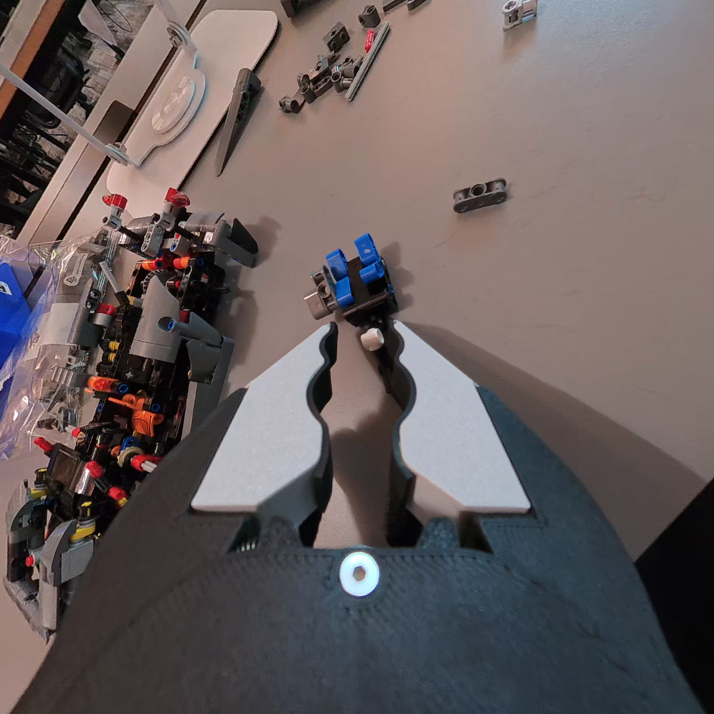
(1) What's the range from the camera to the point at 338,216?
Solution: The depth is 19.0cm.
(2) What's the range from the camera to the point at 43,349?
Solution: The depth is 28.0cm.
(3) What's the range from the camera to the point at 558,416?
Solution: The depth is 11.4cm.
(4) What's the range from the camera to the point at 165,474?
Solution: The depth is 7.0cm.
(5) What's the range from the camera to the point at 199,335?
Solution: The depth is 18.6cm.
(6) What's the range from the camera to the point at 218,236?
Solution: The depth is 19.0cm.
